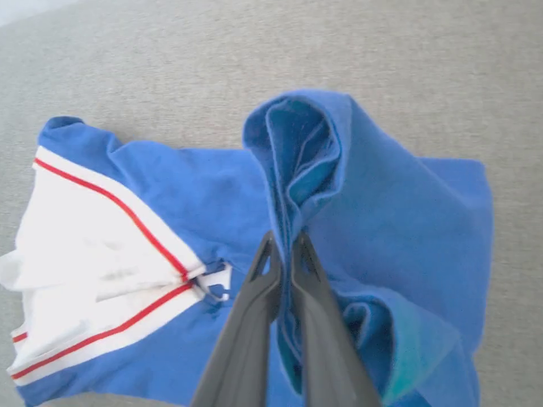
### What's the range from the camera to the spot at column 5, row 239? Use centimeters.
I'd say 25.7 cm.

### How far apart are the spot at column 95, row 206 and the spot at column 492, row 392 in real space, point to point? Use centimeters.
roughly 28.1 cm

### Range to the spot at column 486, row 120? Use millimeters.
The camera is 171 mm from the spot at column 486, row 120.

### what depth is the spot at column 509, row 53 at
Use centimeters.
About 18.0 cm.

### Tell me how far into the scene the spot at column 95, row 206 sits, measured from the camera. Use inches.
I'd say 8.3 in.

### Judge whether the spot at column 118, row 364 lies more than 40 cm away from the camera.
no

